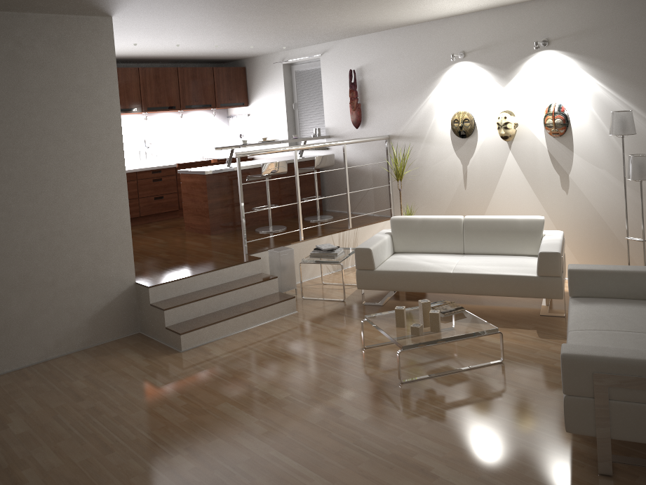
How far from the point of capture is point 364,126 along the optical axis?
7918 millimetres

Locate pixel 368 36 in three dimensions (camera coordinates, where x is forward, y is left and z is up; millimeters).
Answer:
(7543, -586, 2601)

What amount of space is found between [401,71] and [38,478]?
5.61 metres

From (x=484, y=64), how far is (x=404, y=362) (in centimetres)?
349

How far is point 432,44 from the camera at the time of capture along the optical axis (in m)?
6.86

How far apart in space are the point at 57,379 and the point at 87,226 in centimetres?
123

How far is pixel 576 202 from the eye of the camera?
6046mm

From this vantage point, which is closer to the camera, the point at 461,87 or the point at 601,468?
the point at 601,468

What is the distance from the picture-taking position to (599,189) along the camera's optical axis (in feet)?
19.2

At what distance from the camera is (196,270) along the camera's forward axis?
584 centimetres

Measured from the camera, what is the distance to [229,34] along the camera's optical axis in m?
6.63

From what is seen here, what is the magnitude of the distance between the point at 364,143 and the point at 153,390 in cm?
455

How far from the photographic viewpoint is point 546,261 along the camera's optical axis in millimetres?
5091

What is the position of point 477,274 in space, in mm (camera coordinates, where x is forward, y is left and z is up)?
(5344, -1309, -264)

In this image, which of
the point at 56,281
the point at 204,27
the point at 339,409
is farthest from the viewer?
the point at 204,27

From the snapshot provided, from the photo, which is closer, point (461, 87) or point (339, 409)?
point (339, 409)

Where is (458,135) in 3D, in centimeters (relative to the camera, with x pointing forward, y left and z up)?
(684, -153, 119)

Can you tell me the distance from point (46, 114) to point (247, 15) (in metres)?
2.01

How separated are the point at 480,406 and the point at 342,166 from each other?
493cm

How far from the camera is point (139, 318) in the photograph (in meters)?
5.63

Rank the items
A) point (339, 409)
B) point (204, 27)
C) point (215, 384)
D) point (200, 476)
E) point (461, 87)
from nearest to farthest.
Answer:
point (200, 476) < point (339, 409) < point (215, 384) < point (204, 27) < point (461, 87)

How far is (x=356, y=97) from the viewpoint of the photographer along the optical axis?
25.7 feet

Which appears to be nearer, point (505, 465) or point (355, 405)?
point (505, 465)
